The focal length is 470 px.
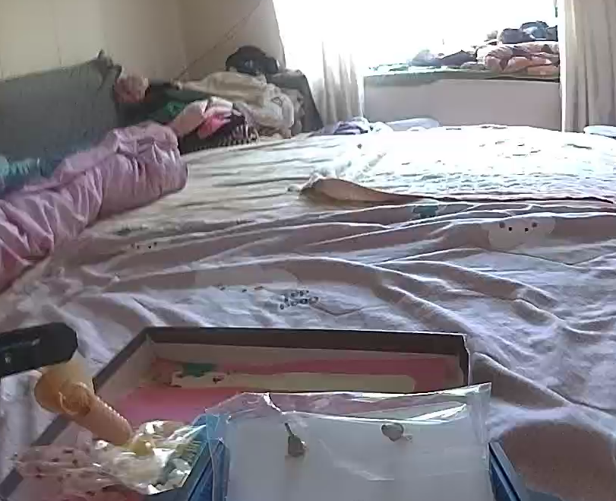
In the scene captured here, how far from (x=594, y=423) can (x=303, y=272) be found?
38.9 cm

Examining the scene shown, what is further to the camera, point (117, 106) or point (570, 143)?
point (117, 106)

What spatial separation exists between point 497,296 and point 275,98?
224.7cm

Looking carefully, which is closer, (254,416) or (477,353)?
(254,416)

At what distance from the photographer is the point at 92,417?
0.644 feet

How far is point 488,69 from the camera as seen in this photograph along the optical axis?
2.52 metres

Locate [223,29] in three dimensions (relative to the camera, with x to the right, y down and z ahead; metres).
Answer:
(-0.584, -1.507, 2.874)

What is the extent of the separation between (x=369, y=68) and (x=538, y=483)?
297.4 centimetres

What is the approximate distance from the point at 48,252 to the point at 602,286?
1.05m

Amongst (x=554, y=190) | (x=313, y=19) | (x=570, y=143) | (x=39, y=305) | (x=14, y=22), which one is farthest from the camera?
(x=313, y=19)

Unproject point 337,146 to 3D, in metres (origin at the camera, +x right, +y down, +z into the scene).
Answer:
(0.095, -0.358, 1.571)

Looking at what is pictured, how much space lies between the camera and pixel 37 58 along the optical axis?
1916 mm

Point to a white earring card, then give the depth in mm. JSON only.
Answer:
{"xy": [358, 482], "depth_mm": 96}

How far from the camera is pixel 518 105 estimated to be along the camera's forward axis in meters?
2.51

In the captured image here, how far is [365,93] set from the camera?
9.246ft

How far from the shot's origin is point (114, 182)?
1186mm

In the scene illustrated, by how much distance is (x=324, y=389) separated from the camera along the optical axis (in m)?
0.36

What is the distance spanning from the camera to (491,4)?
272.0 centimetres
